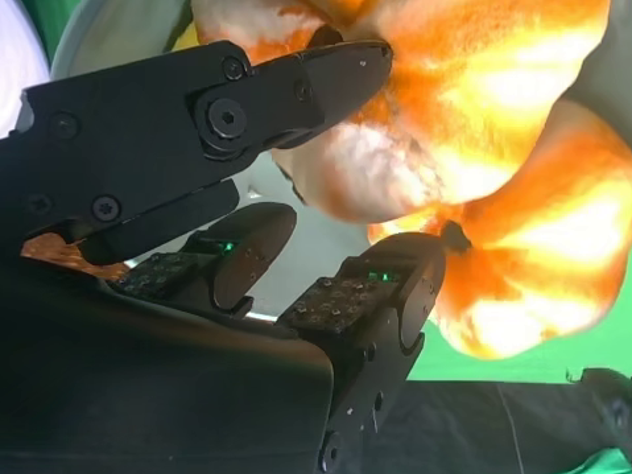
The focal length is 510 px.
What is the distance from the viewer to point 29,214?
6.8cm

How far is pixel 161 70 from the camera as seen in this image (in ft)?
0.248

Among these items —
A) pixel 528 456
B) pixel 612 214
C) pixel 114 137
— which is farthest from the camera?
pixel 528 456

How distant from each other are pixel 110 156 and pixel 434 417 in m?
0.989

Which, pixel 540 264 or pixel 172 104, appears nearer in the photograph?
pixel 172 104

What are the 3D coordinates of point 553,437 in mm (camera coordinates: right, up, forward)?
(475, -402, 1000)

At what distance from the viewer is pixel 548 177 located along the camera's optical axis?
16.5 centimetres

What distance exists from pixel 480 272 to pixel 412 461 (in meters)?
0.831

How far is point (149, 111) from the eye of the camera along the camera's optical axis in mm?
75

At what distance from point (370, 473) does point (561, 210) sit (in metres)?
0.830

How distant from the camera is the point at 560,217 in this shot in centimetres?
16.4

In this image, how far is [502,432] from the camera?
98.0cm

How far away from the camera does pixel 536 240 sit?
0.561 feet

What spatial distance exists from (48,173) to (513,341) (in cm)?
16.8

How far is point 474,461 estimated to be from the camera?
0.939 metres

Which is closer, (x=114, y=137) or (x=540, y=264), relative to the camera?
(x=114, y=137)

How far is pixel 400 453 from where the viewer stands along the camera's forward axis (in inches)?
35.91

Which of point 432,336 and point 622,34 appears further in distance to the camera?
point 432,336

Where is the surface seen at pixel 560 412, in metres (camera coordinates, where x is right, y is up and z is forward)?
(0.503, -0.362, 1.028)

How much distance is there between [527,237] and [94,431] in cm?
15.3

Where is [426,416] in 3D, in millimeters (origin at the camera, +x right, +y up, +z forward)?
(209, -339, 959)

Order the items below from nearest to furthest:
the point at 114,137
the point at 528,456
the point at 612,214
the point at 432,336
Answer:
the point at 114,137
the point at 612,214
the point at 432,336
the point at 528,456

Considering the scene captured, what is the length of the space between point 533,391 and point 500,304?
985 mm
